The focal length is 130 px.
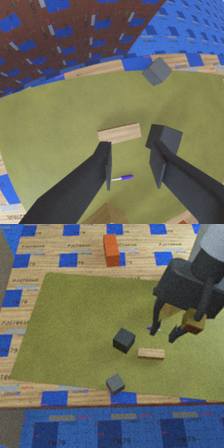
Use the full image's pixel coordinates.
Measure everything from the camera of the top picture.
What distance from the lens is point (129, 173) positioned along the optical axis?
0.659 feet

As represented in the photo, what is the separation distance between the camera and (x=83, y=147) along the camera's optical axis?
0.621 ft

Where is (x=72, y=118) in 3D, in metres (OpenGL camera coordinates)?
(-0.061, -0.009, -0.188)

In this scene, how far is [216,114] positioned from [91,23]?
63.6cm

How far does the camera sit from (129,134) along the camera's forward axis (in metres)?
0.185

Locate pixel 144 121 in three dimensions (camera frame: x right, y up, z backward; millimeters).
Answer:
(54, -15, -209)

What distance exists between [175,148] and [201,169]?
0.160m

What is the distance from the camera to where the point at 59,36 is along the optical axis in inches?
20.84

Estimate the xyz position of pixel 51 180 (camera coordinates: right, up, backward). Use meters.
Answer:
(-0.107, -0.114, -0.176)

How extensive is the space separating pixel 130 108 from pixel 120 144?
0.197 ft

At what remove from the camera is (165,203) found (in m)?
0.213

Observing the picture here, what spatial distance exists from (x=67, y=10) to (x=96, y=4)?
0.115 m

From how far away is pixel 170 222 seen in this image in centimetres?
21.9

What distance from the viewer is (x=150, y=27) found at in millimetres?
1110

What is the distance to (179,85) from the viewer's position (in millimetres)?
226

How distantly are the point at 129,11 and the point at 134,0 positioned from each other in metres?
0.082

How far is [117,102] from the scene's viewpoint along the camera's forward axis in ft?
0.661
